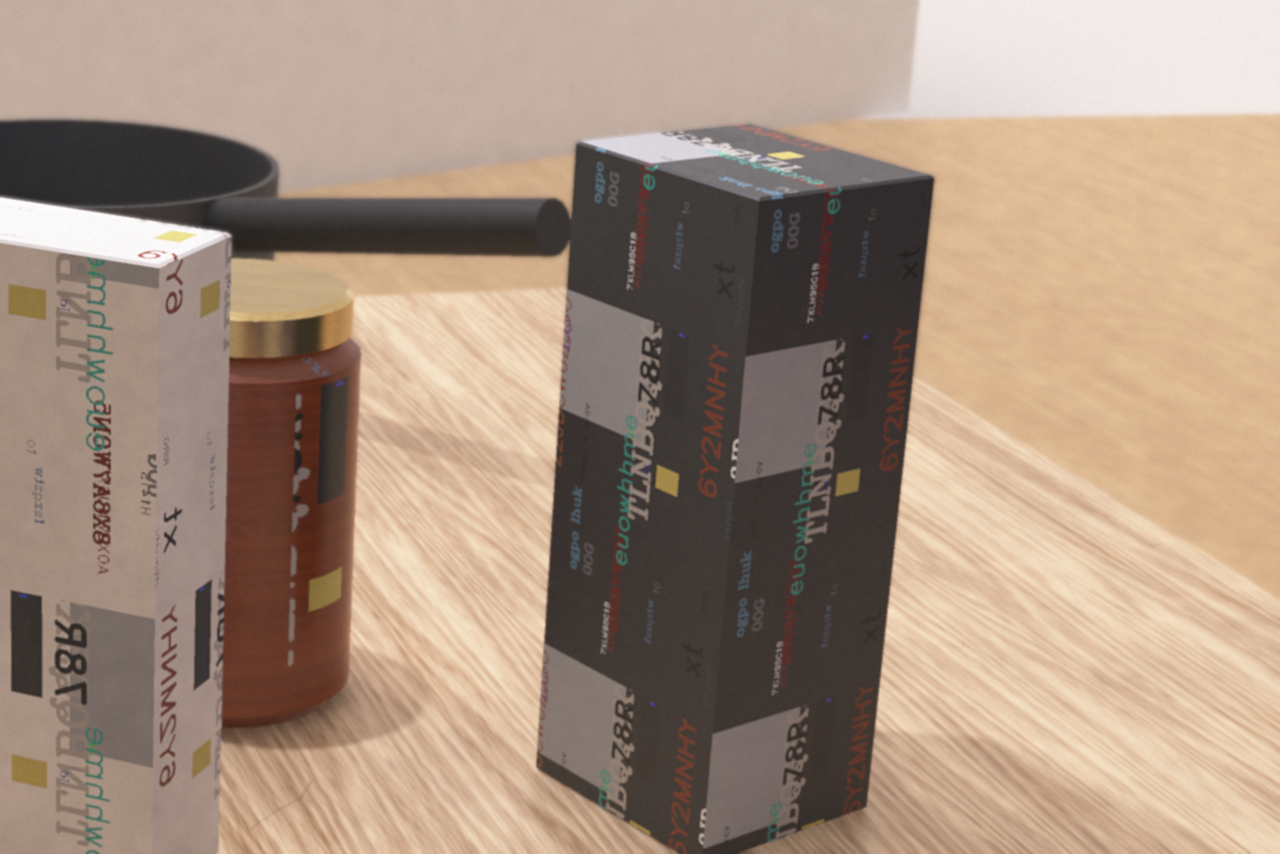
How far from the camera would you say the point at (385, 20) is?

194.5 inches.

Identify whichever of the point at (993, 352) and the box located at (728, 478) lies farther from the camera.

The point at (993, 352).

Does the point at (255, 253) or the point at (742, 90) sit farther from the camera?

The point at (742, 90).

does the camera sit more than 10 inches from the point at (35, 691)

Yes.

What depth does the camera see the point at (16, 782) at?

26.2 inches.

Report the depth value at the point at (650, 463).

27.5 inches.

